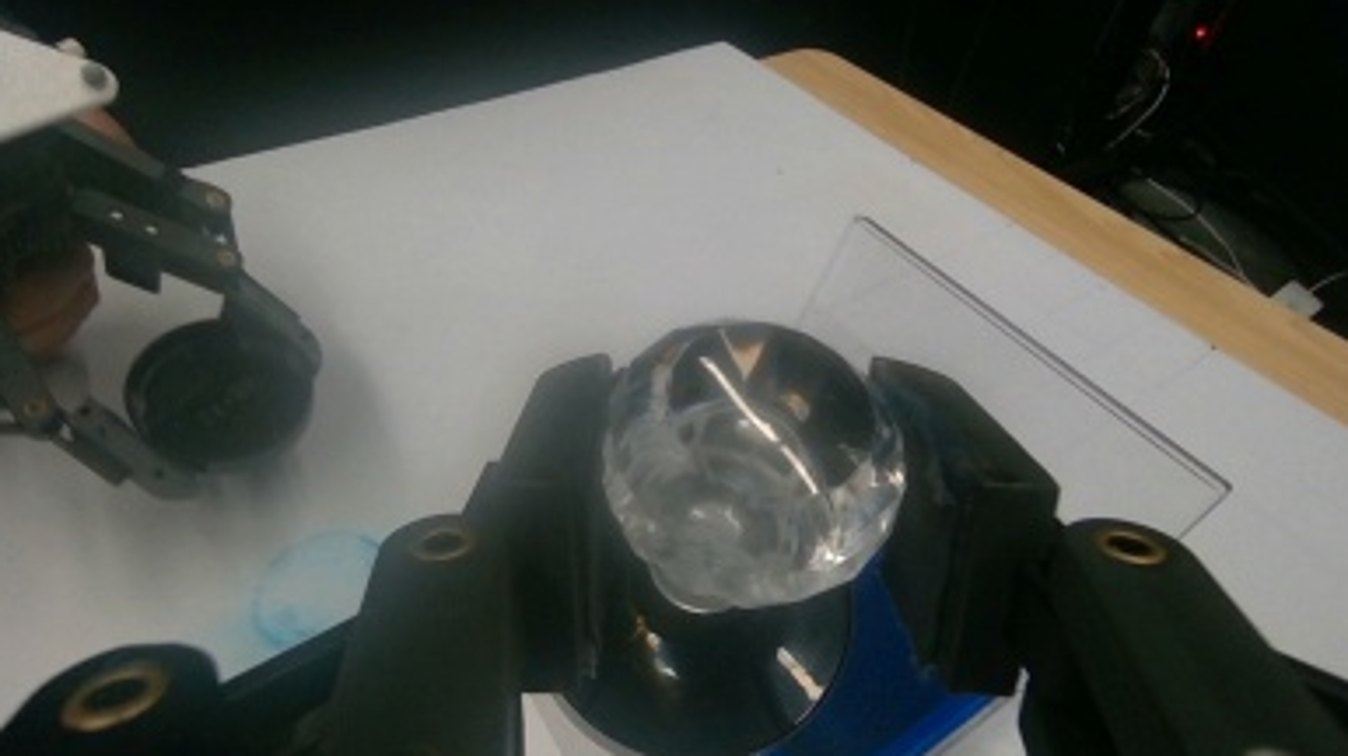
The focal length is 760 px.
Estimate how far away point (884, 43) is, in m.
1.383
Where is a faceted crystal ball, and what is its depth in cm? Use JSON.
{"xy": [754, 470], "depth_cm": 8.3}
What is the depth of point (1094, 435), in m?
0.211
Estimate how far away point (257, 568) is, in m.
0.259
